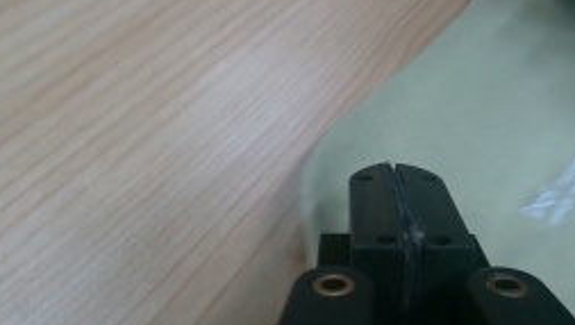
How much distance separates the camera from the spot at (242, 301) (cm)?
Depth: 11.2 cm.

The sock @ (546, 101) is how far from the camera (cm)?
The sock @ (546, 101) sits about 14.4 cm away.

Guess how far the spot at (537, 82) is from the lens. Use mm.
I'd say 147 mm.

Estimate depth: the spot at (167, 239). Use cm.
Roughly 11.9 cm from the viewpoint.

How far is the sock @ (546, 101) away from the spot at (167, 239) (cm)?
I'd say 11.6 cm.

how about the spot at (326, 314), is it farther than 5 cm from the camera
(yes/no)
Yes.

